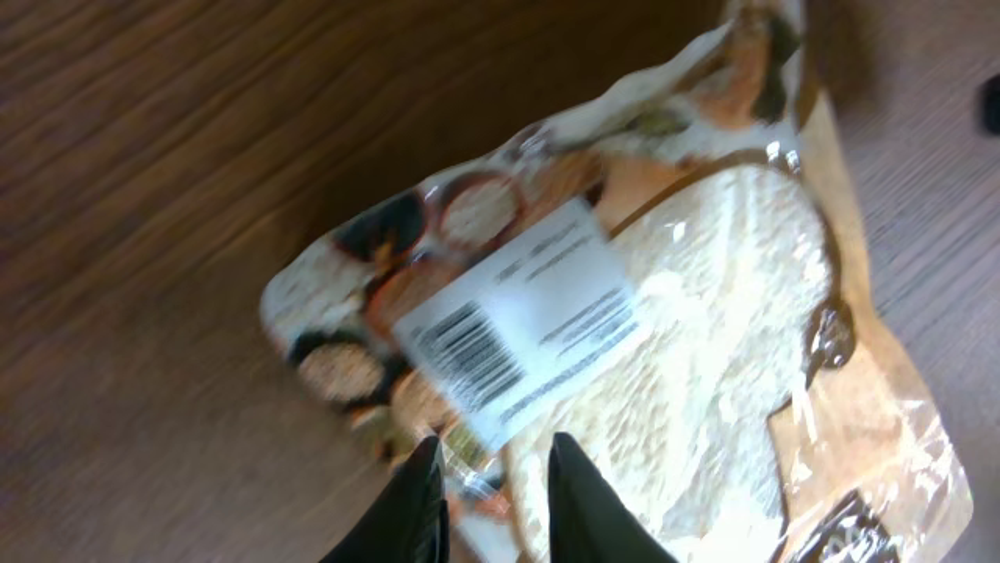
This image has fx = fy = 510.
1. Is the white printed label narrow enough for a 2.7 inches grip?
yes
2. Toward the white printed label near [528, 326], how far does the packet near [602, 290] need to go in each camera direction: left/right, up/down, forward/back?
0.7 inches to the left, 0.3 inches down, 0.1 inches back
